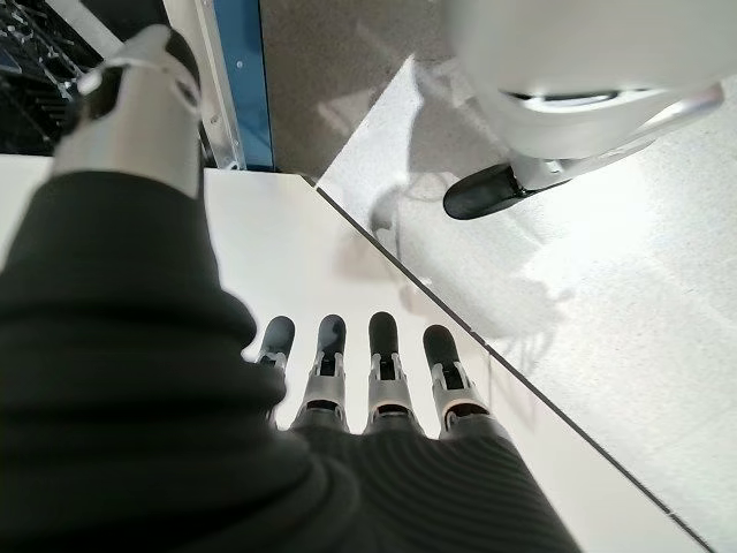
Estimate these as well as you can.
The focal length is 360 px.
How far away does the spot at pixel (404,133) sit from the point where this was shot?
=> Estimated at 61.1 cm.
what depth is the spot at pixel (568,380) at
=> Its depth is about 59.0 cm.
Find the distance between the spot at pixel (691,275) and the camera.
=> The depth is 51.6 cm.
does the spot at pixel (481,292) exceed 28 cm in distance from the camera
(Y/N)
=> Y
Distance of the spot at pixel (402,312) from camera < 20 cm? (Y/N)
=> N
